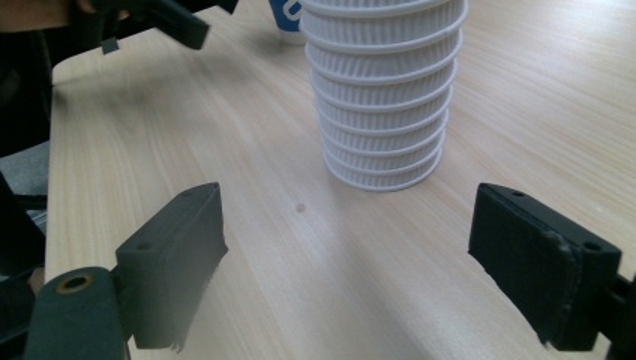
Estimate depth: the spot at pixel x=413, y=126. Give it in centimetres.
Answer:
16.4
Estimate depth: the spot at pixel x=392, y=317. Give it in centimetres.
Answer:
14.9
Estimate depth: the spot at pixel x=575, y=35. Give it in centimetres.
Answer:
28.3
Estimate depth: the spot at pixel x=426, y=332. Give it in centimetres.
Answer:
14.3
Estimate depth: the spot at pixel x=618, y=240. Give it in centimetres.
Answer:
15.8
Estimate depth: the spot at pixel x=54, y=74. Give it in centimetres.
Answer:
38.9
